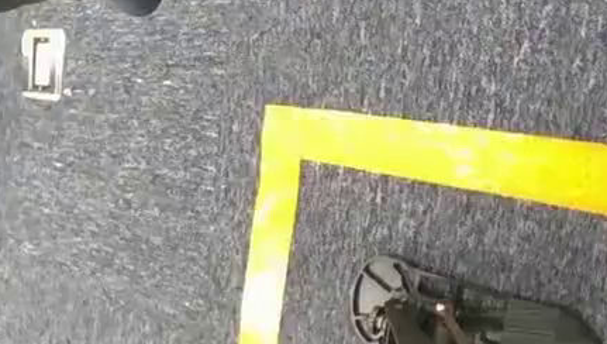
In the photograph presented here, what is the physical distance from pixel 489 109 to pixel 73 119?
64.9cm

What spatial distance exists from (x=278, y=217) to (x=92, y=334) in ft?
1.376

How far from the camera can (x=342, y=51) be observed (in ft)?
2.233

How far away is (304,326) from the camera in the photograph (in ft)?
2.373

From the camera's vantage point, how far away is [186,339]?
831mm

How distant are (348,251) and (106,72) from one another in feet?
1.567

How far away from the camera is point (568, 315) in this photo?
1.840 ft

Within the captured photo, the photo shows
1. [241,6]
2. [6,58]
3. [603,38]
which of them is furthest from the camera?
[6,58]

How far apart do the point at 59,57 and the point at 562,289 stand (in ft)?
2.647

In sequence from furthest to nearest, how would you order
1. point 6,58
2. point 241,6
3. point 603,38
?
point 6,58 → point 241,6 → point 603,38

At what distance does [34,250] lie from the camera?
3.317 feet

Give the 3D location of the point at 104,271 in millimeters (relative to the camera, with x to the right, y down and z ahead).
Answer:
(-310, 155, 918)

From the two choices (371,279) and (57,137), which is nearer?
(371,279)

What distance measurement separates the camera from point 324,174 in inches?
27.47

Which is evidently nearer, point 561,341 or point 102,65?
point 561,341

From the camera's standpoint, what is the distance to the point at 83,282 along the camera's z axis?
0.947m

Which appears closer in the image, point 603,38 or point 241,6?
point 603,38

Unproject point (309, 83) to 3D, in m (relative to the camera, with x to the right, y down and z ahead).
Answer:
(0.005, -0.103, 0.706)

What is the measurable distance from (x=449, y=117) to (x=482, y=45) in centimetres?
7.6

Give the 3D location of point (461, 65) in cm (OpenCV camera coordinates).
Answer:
(15.5, -10.6, 61.4)

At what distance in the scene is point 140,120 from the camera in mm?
866

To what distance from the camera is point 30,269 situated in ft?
3.343

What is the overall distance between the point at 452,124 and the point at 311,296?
0.843 feet
